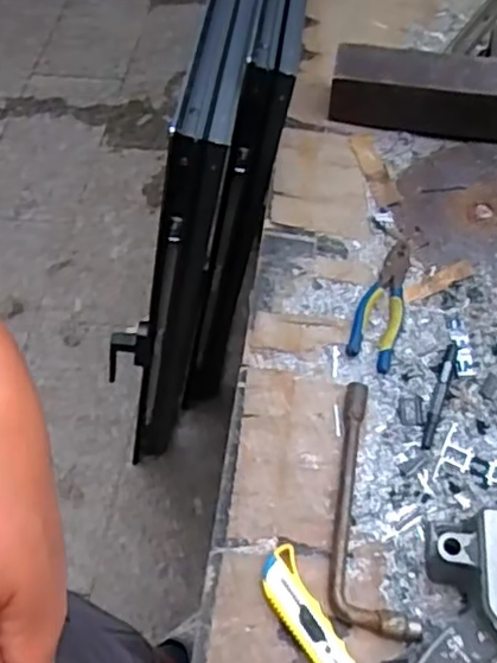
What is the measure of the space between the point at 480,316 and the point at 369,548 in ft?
1.061

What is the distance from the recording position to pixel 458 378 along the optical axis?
826mm

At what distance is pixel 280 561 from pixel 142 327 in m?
0.483

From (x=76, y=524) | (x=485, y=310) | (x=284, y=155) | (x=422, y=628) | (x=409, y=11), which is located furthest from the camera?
(x=76, y=524)

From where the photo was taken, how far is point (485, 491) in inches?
29.62

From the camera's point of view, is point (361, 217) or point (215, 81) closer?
point (215, 81)

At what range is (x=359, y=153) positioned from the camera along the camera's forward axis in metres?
1.024

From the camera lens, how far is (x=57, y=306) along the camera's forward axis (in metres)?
1.692

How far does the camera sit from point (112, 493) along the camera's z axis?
58.40 inches

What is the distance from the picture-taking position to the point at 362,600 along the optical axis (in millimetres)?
695

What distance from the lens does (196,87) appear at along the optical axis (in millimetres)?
789

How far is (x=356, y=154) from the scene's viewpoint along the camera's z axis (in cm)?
102.2

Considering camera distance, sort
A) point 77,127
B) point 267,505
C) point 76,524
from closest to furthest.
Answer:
1. point 267,505
2. point 76,524
3. point 77,127

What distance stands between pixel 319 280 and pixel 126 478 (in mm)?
771

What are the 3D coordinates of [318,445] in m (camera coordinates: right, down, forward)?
(0.075, 0.121, 0.786)

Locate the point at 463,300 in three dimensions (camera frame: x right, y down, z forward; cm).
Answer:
(26.6, -3.8, 89.8)

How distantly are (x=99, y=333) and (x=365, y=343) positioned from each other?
0.957m

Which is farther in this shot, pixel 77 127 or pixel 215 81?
pixel 77 127

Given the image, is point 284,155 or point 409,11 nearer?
point 284,155

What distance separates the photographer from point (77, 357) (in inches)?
64.92

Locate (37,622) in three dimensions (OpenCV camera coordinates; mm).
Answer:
(-85, 117, 304)

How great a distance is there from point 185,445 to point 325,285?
724 mm

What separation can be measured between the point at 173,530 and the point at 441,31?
1.034m
